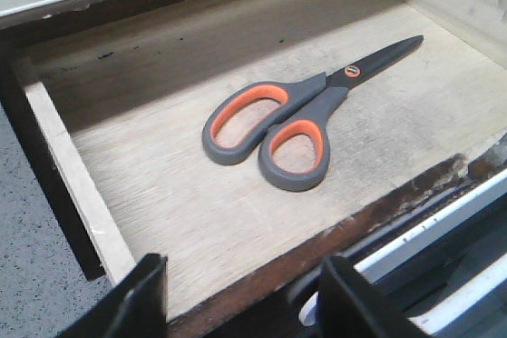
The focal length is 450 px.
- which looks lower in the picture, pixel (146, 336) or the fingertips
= pixel (146, 336)
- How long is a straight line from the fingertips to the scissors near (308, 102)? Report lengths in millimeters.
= 186
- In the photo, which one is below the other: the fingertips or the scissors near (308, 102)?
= the fingertips
